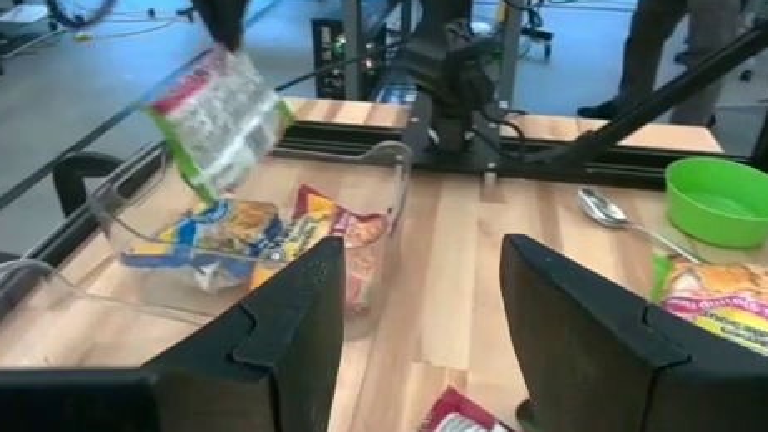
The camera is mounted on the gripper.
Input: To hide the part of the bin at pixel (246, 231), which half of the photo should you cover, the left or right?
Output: left
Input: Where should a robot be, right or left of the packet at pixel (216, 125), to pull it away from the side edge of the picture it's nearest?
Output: right
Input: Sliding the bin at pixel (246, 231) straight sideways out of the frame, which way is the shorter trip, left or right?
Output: left
